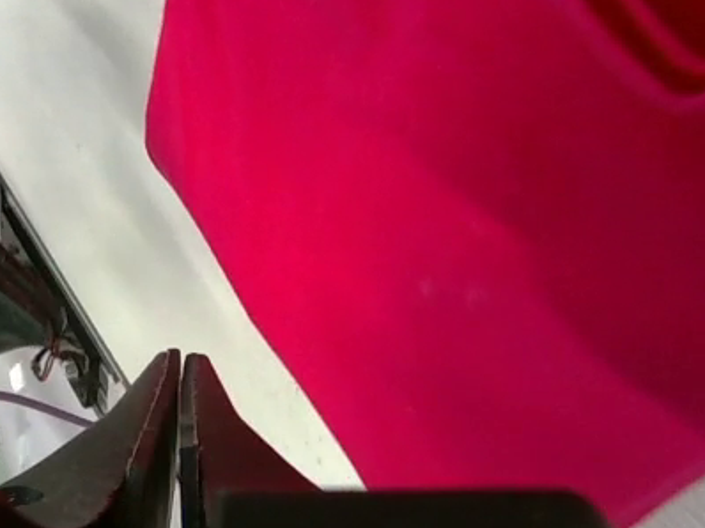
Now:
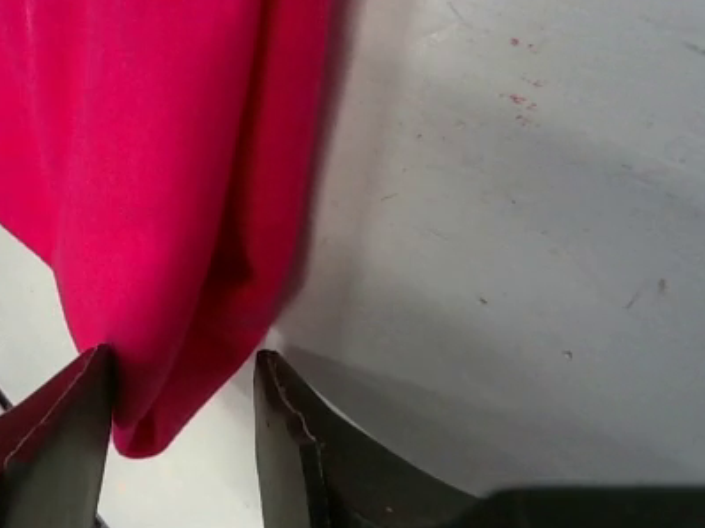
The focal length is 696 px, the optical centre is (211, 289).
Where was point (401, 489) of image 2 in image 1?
on the gripper
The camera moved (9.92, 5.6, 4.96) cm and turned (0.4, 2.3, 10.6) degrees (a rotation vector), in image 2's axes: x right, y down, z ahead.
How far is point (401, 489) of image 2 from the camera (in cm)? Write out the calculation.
Same point in image 1: it moves with the camera, so can't triangulate
Depth ≈ 7.7 cm
